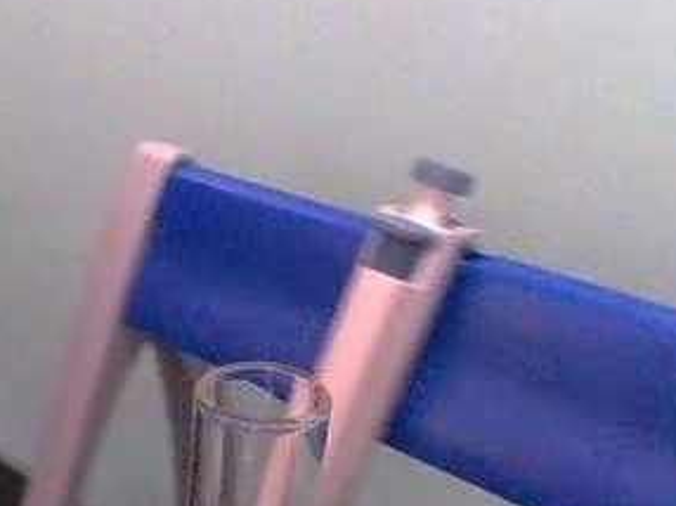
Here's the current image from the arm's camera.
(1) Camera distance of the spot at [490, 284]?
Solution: 30 cm
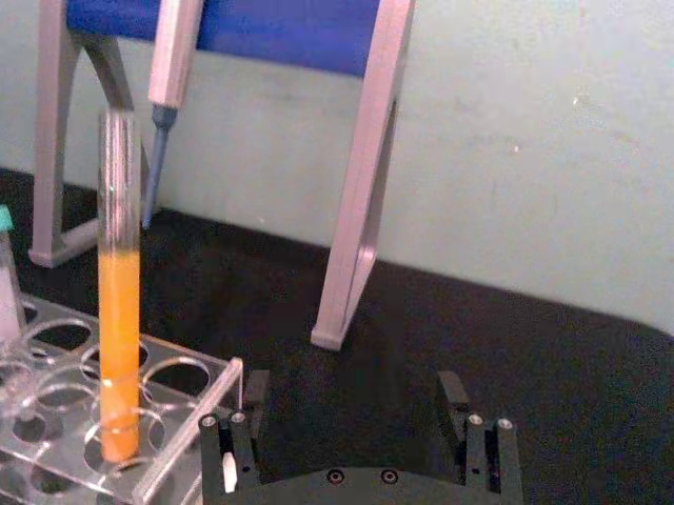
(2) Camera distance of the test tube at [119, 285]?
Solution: 20 cm
